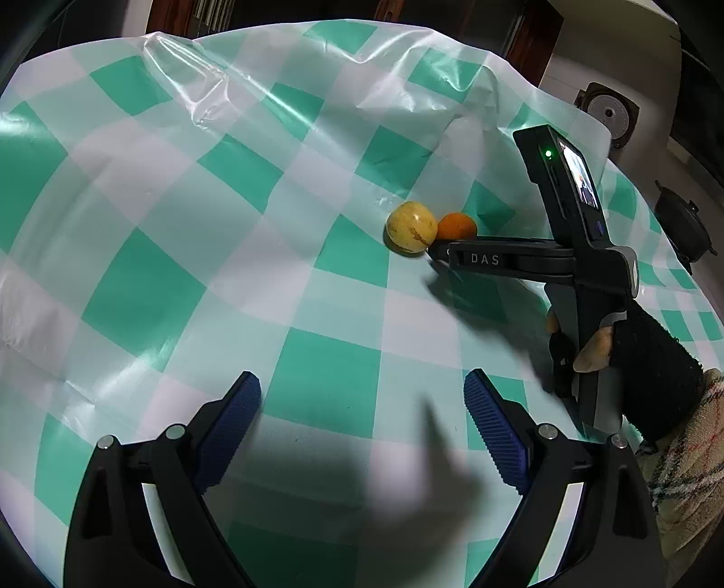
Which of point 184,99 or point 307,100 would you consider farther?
point 307,100

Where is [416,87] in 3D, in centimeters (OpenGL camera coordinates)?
(4.8, 18.7, -19.1)

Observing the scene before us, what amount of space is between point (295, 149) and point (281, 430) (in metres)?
0.199

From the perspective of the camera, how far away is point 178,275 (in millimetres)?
125

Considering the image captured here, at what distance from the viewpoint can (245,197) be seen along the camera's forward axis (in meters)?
0.154

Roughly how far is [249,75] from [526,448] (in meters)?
0.320

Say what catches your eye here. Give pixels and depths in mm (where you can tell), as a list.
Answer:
- round appliance (609, 113)
- dark pot (686, 226)
- checked tablecloth (181, 190): 116 mm

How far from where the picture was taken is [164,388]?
108 mm

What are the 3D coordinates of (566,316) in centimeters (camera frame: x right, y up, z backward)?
(13.4, -1.1, -14.8)

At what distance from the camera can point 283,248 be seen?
180mm

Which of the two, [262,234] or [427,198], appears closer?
[262,234]

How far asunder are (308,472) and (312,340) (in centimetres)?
7.4

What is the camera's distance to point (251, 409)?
0.335 feet

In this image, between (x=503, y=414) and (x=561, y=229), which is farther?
(x=561, y=229)

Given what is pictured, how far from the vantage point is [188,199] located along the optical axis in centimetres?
12.0

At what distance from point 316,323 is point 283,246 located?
0.057 m

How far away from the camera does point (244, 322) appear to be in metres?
0.150

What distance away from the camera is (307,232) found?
0.658 feet
